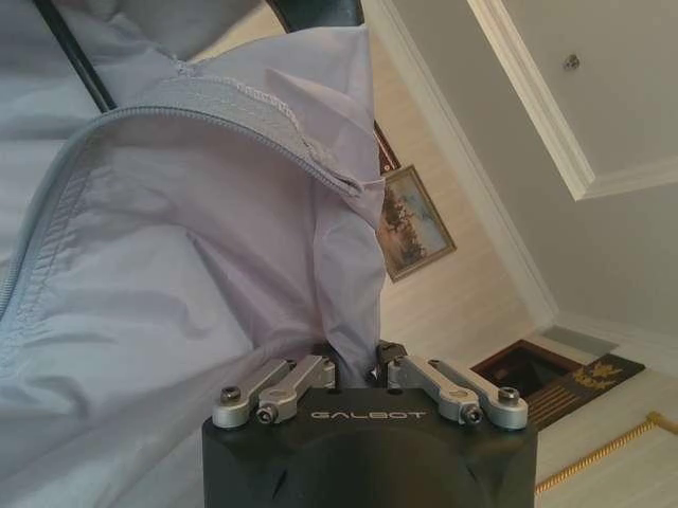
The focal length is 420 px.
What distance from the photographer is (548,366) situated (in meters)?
3.089

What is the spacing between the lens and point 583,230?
2.721 meters

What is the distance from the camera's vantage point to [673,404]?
6.734ft

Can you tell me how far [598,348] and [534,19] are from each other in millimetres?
2164

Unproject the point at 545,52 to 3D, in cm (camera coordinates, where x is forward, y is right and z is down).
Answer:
(237.2, 122.1, -118.7)

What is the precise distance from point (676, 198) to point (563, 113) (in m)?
0.852

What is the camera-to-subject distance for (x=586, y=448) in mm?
2072

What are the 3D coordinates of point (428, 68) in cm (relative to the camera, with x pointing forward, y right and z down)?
(351.6, 80.7, -161.5)

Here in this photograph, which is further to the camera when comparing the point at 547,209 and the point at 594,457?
the point at 547,209

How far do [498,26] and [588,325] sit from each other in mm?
2251

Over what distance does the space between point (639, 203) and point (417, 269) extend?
67.59 inches

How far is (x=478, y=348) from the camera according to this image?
11.860 ft

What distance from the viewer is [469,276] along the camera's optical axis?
3.611 metres

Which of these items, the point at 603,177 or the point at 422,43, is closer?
the point at 603,177

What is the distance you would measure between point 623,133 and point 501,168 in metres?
1.134

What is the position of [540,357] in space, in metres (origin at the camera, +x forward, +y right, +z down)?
(3.156, 1.586, 0.770)

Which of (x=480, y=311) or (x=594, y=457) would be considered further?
(x=480, y=311)

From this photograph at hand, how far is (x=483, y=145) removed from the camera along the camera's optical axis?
3345mm

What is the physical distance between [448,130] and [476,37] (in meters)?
0.955

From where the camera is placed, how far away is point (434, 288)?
11.792 ft

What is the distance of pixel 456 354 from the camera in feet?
11.501
